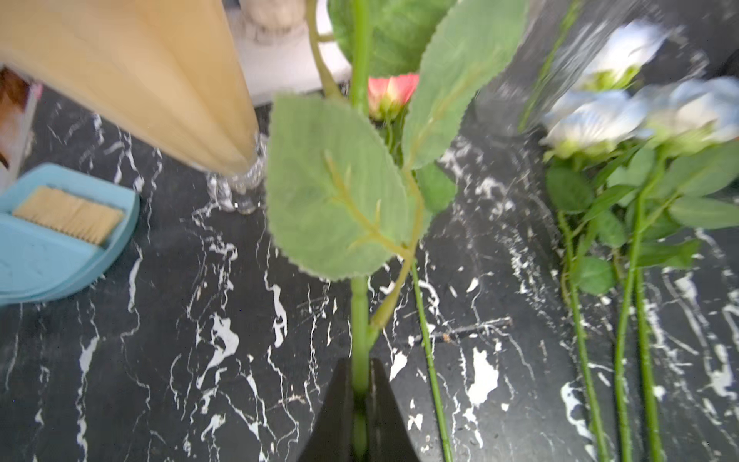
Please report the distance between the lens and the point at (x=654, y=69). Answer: 32.9 centimeters
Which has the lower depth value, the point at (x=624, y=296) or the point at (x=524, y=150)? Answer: the point at (x=624, y=296)
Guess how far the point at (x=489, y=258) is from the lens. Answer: 25.8 centimeters
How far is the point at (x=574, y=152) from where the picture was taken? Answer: 26.5 centimeters
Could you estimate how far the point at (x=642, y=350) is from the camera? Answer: 22.7 centimeters
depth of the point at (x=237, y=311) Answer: 24.6 centimeters
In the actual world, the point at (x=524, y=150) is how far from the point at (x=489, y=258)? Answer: 13.3 centimeters
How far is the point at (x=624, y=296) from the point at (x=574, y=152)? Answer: 13.6 centimeters
